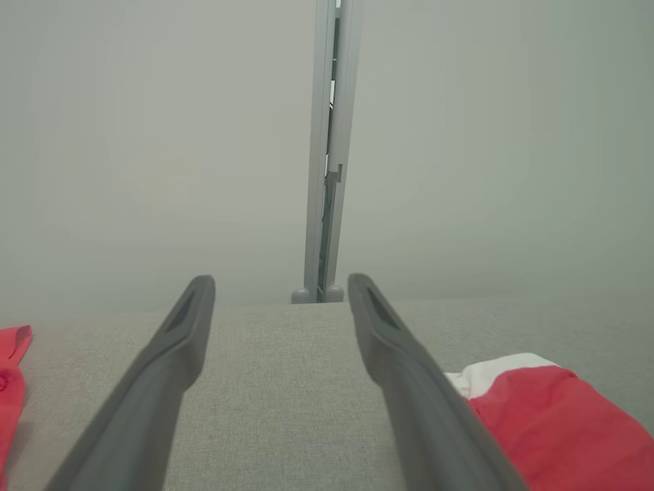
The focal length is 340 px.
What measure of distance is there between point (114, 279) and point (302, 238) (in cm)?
38.0

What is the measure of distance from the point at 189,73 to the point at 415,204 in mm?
475

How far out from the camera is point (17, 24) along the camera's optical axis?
1.401 feet

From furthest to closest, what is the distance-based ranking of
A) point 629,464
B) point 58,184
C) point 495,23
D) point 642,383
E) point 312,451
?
point 495,23, point 58,184, point 642,383, point 312,451, point 629,464

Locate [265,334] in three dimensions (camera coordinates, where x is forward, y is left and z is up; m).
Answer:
(0.357, 0.066, -0.094)

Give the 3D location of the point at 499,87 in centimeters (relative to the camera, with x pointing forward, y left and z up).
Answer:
(63.1, -30.6, 28.3)

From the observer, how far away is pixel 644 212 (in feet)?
2.60

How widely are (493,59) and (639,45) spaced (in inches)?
11.29

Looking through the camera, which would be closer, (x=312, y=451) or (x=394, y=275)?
(x=312, y=451)

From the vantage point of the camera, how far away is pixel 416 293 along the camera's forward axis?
782mm

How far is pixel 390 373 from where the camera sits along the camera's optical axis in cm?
7.7

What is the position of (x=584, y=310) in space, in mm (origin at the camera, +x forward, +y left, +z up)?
(471, -330, -84)

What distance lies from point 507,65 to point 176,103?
0.58 meters

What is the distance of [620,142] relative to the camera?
0.71m

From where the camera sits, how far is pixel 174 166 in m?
0.56

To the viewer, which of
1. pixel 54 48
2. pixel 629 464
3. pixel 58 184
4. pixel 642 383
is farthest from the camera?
pixel 58 184

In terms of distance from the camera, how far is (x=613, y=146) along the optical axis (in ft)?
2.35

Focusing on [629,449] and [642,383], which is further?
[642,383]

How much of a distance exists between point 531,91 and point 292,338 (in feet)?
2.06

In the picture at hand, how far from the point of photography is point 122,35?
1.536 feet

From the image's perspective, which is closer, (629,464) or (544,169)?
(629,464)

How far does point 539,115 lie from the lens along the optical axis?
0.67 metres

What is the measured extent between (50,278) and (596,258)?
116.2cm
